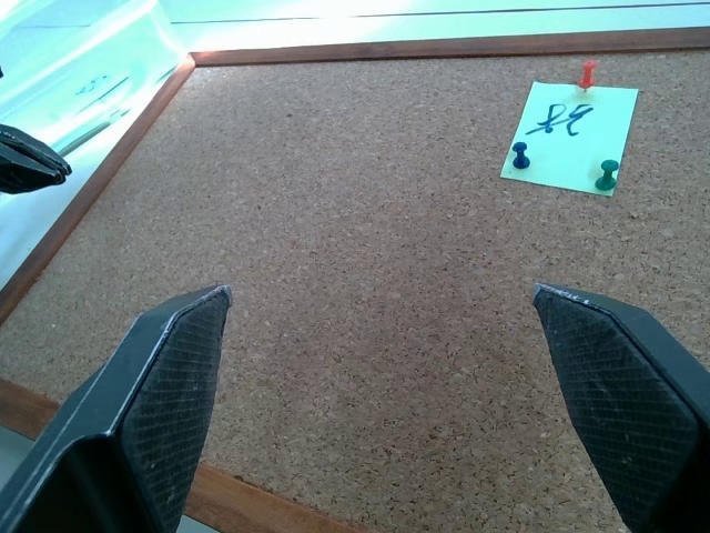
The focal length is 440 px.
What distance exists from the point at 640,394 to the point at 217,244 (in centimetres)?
21.6

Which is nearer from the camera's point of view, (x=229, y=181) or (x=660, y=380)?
(x=660, y=380)

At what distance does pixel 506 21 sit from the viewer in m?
0.292

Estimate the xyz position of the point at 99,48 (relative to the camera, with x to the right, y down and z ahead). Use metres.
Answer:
(-0.247, -0.215, 0.425)

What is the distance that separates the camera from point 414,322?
7.37 inches

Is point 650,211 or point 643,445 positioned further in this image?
point 650,211

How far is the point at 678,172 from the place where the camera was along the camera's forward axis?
18.7cm

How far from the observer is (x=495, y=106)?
24.3cm

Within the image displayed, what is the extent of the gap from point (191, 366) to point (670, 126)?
0.229m

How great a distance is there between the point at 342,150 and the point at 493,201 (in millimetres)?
95

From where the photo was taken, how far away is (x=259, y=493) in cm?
16.8

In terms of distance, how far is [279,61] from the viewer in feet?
1.089

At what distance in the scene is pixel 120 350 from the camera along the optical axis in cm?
7.0

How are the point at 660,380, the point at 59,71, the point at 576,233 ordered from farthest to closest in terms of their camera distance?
the point at 59,71 → the point at 576,233 → the point at 660,380

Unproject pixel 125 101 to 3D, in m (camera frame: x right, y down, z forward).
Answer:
(-0.195, -0.144, 0.377)

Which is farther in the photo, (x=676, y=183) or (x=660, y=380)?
(x=676, y=183)

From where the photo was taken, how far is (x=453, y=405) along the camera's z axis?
0.539 feet

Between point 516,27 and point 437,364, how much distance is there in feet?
0.783

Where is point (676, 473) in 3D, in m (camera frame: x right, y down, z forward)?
(0.045, 0.029, 0.060)

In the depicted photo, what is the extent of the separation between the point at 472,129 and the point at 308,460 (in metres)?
0.185

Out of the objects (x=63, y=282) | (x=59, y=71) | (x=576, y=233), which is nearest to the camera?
(x=576, y=233)

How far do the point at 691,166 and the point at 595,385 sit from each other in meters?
0.162

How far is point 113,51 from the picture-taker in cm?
43.0
